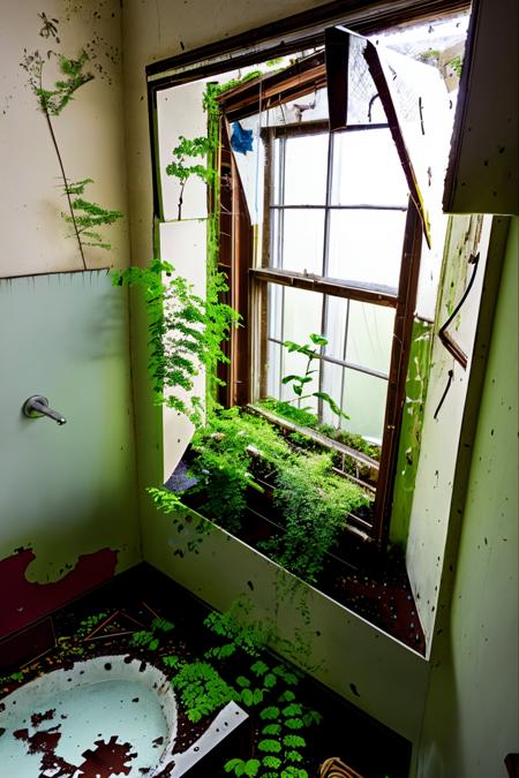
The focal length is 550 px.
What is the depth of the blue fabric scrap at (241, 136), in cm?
220.7
